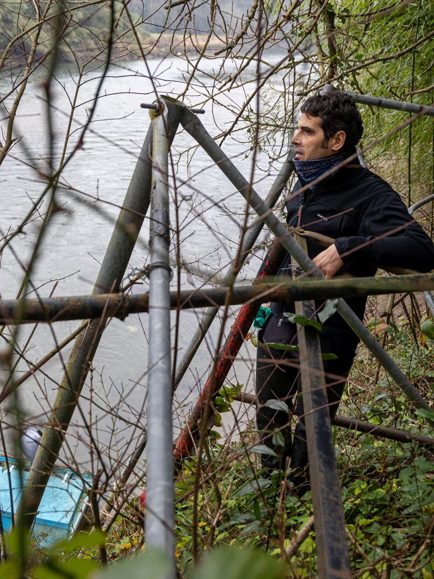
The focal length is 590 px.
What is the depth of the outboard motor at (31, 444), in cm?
388.7
